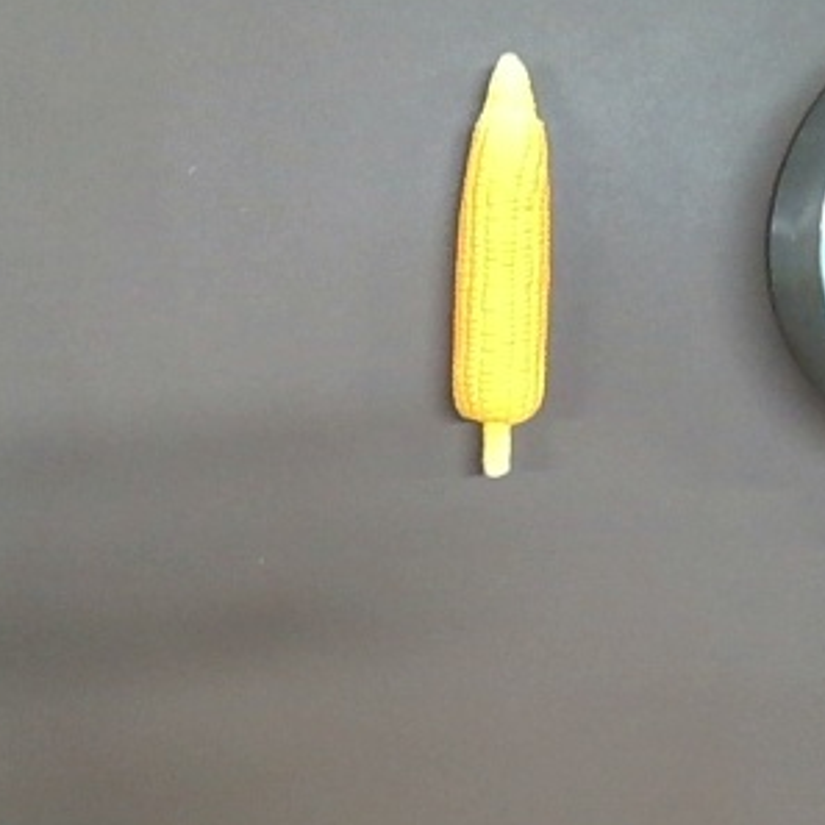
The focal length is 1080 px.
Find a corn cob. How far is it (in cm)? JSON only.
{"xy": [501, 231], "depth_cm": 53.1}
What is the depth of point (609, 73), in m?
0.54
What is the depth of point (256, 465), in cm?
59.8
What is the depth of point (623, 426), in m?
0.59
